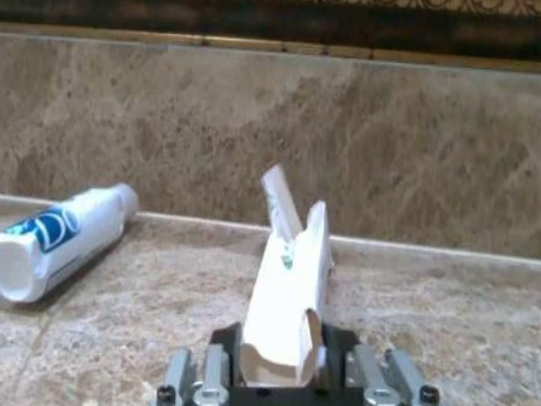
Give an estimate of the distance between the point at (326, 19) and the tube near (58, 239). I need it in cm.
=> That's roughly 24 centimeters.
The point at (97, 352) is how far from the camera, in cm?
=> It's roughly 22 centimeters from the lens.
Along the optical axis, what's the offset from the point at (5, 285) to the point at (326, 19), in cm?
=> About 9 centimeters further away.
